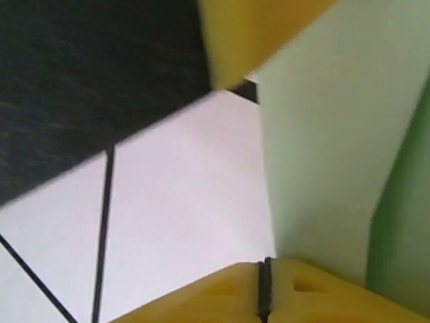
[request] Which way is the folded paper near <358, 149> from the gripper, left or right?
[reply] right
